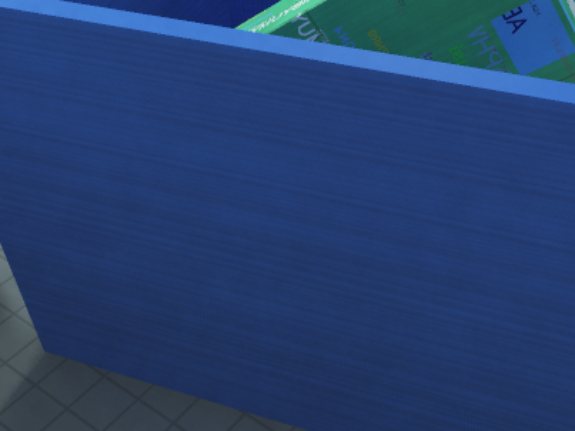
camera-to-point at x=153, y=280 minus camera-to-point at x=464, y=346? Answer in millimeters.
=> 53 mm.
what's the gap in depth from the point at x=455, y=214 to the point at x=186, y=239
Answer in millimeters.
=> 67 mm.
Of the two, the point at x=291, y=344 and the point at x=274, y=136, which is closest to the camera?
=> The point at x=274, y=136.
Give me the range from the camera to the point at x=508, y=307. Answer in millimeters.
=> 304 mm.
